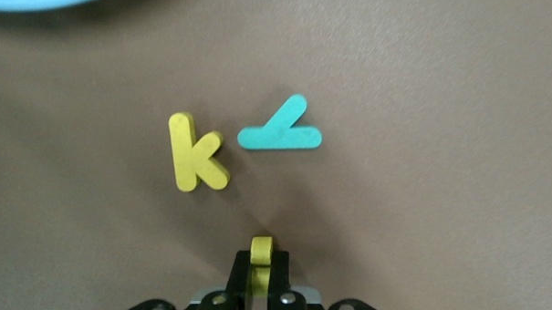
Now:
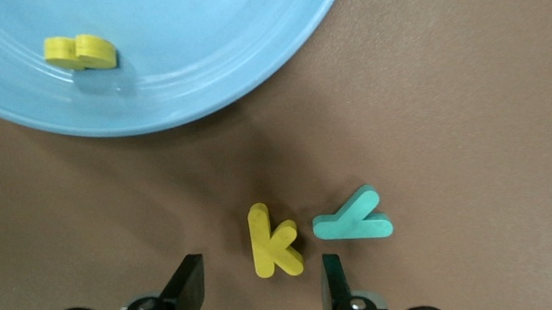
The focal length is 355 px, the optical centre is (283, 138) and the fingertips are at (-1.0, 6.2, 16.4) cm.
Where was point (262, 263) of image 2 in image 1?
[183, 174]
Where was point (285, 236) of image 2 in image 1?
[207, 144]
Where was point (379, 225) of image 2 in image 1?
[307, 134]
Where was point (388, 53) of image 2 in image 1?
out of view
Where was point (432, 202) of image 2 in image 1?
[365, 112]
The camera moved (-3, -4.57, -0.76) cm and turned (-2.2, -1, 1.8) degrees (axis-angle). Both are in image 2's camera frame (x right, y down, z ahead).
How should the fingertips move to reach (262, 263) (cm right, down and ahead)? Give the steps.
In image 1: (183, 174)
Lens distortion: small
Without the rotation = (183, 174) rotated by (2.2, 1, -1.8) degrees = (191, 163)
Parallax in y = 163 - 263 = -100 px
Pixels from centre = 163 - 138 = 25 px
Depth = (focal length * move down - pixels from centre * move ahead) / parallax = (355 * (-4.57) - 25 * (-0.76)) / (-100) = (-1622.35 - (-19)) / (-100) = -1603.35 / (-100) = 16.0 cm
Right of the camera = (x - centre x) * depth / focal length = (262 - 283) * 16.0 / 355 = -0.9 cm
Down from the camera = (y - centre y) * depth / focal length = (263 - 138) * 16.0 / 355 = 5.6 cm
From the fingertips = (right, down, depth) - fingertips = (-0.9, 5.6, 16.0) - (-1.0, 6.2, 16.4) = (0.1, -0.6, -0.4) cm
Is that point where the fingertips would close? yes
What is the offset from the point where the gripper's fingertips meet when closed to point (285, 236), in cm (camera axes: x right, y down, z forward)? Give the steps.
In image 1: (207, 144)
Lens distortion: small
Without the rotation = (207, 144) rotated by (2.2, 1, -1.8) degrees = (213, 133)
Parallax in y = 133 - 236 = -103 px
Pixels from centre = 133 - 138 = -5 px
Depth = (focal length * move down - pixels from centre * move ahead) / parallax = (355 * (-4.57) - (-5) * (-0.76)) / (-103) = (-1622.35 - 3.8) / (-103) = -1626.15 / (-103) = 15.8 cm
Right of the camera = (x - centre x) * depth / focal length = (285 - 283) * 15.8 / 355 = 0.1 cm
Down from the camera = (y - centre y) * depth / focal length = (236 - 138) * 15.8 / 355 = 4.4 cm
From the fingertips = (right, down, depth) - fingertips = (0.1, 4.4, 15.8) - (-1.0, 6.2, 16.4) = (1.1, -1.8, -0.6) cm
Is that point where the fingertips would close? no
